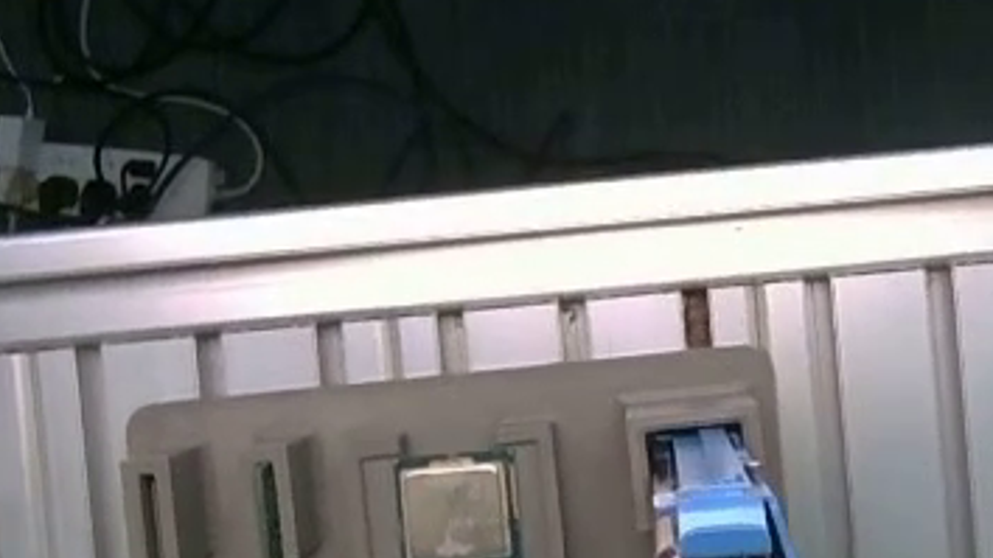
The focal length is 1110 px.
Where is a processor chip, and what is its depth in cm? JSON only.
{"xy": [458, 503], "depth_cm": 33.9}
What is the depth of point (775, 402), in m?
0.356
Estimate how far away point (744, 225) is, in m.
0.360
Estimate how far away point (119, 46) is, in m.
1.162
